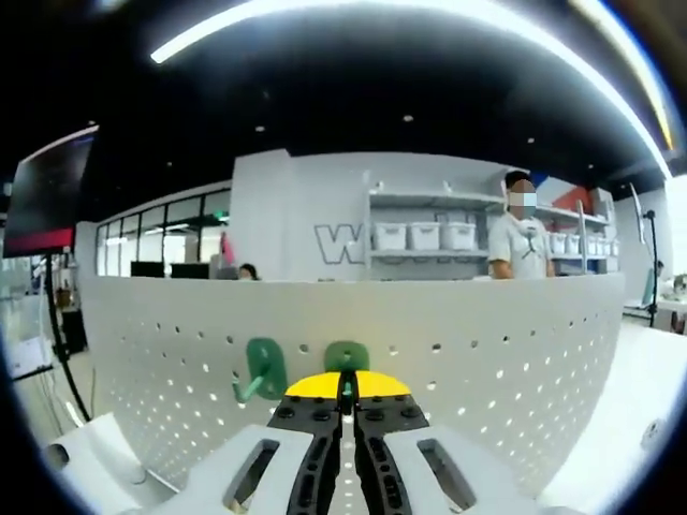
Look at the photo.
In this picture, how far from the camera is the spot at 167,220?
Roughly 3.336 meters from the viewpoint.
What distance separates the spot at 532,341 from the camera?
About 0.115 meters.
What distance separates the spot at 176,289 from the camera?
The spot at 176,289 sits about 0.129 meters away.
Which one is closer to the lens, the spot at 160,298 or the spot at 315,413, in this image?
The closer one is the spot at 315,413.
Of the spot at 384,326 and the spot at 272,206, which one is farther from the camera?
The spot at 272,206 sits farther back.
